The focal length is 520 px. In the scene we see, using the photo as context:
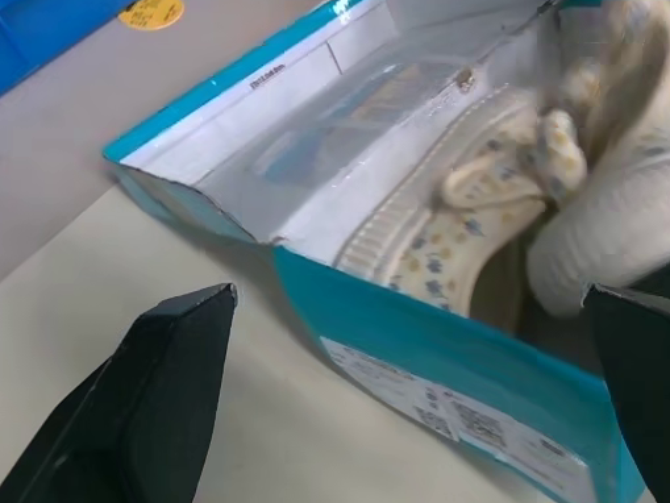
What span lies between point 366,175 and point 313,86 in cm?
12.4

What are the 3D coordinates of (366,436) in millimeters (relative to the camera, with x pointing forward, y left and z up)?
(212, -13, -77)

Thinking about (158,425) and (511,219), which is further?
(511,219)

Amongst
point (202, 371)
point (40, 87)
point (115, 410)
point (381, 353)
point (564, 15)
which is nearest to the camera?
point (115, 410)

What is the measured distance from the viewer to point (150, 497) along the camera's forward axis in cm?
6.4

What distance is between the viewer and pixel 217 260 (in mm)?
264

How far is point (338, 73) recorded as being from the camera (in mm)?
324

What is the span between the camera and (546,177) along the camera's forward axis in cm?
19.6

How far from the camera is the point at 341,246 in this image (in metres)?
0.209

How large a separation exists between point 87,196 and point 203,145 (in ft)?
0.222

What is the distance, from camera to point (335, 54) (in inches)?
12.58

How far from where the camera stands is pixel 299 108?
31.2 centimetres

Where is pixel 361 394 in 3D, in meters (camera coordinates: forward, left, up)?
(0.222, -0.011, -0.062)

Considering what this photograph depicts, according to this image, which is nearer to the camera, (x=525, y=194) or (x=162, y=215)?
(x=525, y=194)

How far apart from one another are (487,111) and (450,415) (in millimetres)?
136

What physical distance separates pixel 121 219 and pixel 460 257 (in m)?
0.181

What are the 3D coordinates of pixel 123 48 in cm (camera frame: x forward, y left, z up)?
(36.1, 14.0, 13.5)

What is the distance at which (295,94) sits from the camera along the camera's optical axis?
0.311 m

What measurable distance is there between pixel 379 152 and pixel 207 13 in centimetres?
22.9

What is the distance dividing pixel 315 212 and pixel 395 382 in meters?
0.071

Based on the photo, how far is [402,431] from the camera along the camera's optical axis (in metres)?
0.213

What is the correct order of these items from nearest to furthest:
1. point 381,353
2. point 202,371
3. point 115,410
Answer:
point 115,410, point 202,371, point 381,353

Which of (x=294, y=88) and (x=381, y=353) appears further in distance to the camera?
(x=294, y=88)
